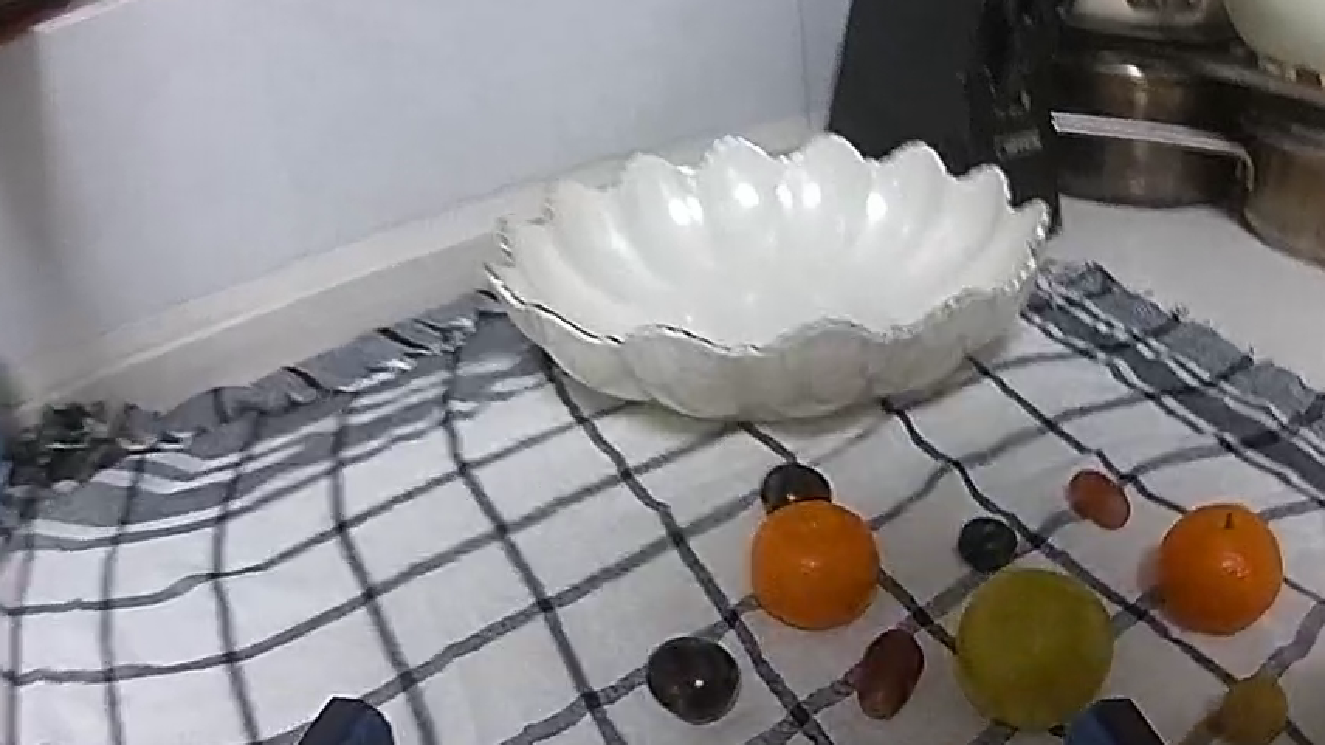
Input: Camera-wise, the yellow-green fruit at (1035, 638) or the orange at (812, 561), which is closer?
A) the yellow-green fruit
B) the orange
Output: A) the yellow-green fruit
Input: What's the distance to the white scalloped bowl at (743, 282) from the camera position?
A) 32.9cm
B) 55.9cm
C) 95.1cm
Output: B) 55.9cm
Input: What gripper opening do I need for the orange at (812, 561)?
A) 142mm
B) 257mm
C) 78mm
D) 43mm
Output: D) 43mm
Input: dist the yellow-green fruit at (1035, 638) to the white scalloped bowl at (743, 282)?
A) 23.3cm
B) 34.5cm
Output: B) 34.5cm
